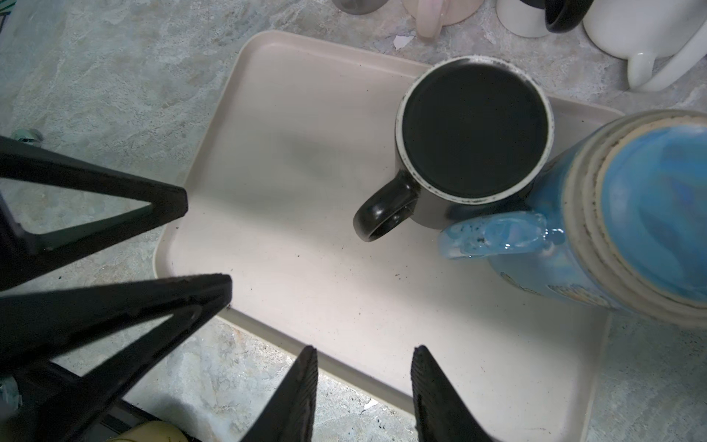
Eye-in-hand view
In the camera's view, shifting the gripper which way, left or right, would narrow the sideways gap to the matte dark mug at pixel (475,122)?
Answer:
right
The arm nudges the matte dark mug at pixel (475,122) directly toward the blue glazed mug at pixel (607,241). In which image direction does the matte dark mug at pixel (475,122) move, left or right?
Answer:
right
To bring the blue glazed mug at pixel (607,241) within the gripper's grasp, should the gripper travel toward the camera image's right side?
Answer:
yes
